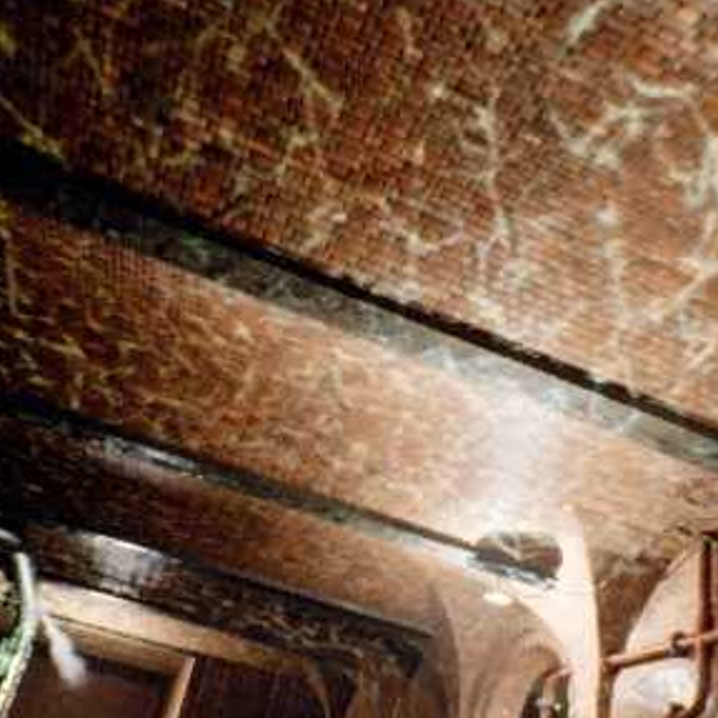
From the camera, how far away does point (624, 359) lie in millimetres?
7866

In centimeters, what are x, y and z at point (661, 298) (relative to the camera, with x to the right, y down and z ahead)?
(275, -50, 731)

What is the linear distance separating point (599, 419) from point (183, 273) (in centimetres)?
456

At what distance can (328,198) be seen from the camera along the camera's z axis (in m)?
7.09

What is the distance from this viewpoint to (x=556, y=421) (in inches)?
360

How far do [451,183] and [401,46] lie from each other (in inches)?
48.4

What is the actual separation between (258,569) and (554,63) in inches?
490

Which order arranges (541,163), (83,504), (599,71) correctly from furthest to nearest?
(83,504), (541,163), (599,71)

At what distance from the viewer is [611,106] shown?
5.94m

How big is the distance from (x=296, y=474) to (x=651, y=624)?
5.86 meters

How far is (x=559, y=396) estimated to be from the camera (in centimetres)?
823

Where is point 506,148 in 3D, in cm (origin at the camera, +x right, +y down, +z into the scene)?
(116, -159, 645)

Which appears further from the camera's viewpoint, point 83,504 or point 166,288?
point 83,504

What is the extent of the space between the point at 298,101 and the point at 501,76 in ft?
5.15

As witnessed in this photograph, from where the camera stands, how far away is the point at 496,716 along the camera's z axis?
611 inches

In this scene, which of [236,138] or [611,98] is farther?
[236,138]

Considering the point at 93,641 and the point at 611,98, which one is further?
the point at 93,641

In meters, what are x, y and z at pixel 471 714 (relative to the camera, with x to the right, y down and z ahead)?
(2.35, 7.44, 15.82)

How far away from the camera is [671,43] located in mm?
5408

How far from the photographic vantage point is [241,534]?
15067 millimetres

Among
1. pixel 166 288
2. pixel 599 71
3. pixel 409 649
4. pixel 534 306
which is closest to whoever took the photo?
pixel 599 71

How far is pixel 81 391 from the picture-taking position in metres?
11.1

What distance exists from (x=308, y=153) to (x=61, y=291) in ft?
13.6
